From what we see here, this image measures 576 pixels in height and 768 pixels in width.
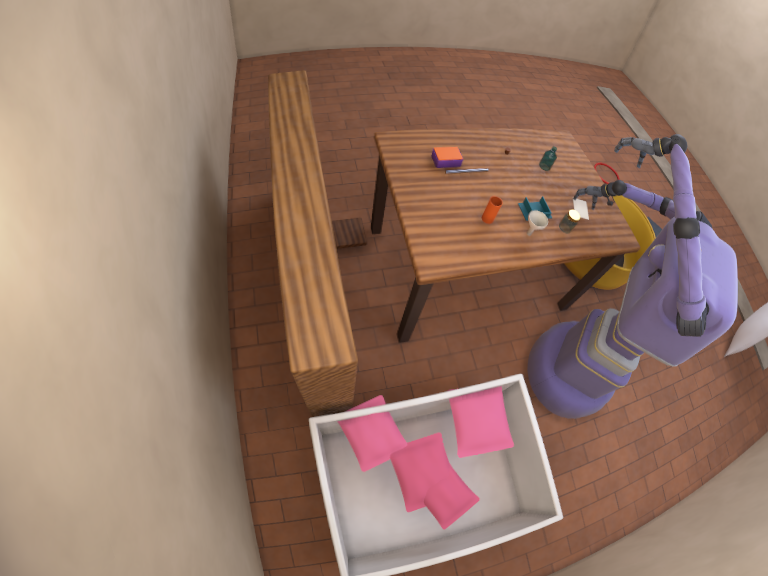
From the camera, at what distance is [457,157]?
175.9cm

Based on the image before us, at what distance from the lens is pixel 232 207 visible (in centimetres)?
253.0

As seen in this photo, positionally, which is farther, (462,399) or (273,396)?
(273,396)

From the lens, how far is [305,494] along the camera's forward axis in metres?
1.765

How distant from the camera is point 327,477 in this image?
1.493 meters

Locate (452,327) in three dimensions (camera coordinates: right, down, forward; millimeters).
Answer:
(396, 228, 2272)

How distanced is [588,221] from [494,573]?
1845mm

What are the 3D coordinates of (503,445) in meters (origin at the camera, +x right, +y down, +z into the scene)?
(0.513, 0.676, 1.567)

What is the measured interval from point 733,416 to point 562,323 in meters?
1.827

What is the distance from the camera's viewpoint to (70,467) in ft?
1.643

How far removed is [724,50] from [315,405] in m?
5.193

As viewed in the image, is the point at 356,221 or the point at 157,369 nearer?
the point at 157,369

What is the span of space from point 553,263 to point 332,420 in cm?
114.5

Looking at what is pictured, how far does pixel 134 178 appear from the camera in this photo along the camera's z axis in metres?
0.998

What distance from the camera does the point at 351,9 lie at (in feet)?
10.644

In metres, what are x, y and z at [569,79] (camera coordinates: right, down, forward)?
(2.180, -2.450, 3.890)

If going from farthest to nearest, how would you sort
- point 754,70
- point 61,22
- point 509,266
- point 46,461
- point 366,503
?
point 754,70, point 366,503, point 509,266, point 61,22, point 46,461

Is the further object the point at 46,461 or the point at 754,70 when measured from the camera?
the point at 754,70

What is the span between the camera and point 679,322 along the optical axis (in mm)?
1053

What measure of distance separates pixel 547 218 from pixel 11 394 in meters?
1.918

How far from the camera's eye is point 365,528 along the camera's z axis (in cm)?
166.2

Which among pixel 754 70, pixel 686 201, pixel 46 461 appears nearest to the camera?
pixel 46 461

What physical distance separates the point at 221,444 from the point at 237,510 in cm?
31.2
